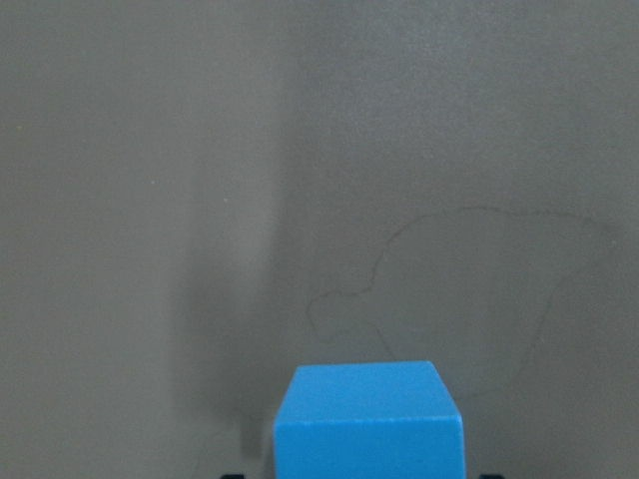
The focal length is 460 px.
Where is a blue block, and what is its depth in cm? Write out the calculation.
Location: (380, 419)
Edge pixels: (276, 420), (460, 420)
Size in pixels = 460 − 276 = 184 px
Real size ≈ 4.7 cm
Depth = focal length × real size ÷ size in pixels = 460 × 4.7 ÷ 184 = 11.8 cm
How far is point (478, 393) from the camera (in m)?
0.172
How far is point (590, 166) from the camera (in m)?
0.167
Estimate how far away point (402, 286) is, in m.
0.174
